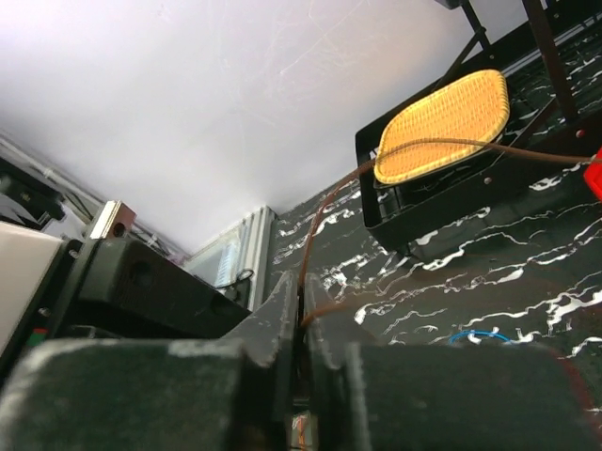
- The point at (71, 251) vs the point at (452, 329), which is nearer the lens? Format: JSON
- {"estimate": "point at (71, 251)"}
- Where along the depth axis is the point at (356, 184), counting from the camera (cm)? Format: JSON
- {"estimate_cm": 67.6}
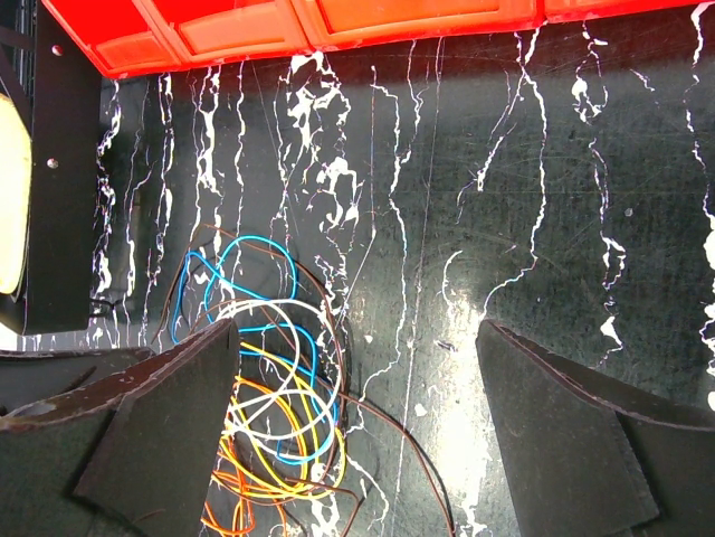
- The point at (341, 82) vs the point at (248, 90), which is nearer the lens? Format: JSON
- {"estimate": "point at (341, 82)"}
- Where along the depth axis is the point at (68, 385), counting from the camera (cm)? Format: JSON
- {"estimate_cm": 24.2}
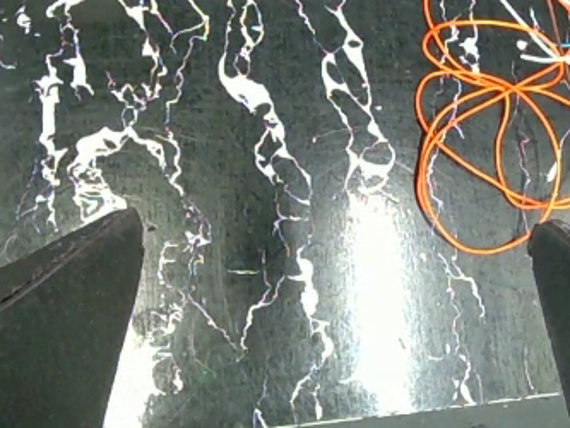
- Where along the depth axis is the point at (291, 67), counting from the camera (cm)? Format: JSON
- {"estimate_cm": 35.5}
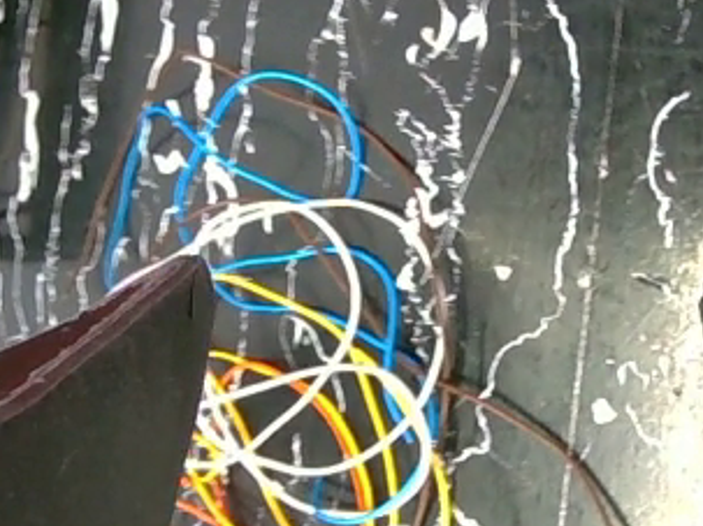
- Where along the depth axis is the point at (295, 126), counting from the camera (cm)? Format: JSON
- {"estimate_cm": 32.1}
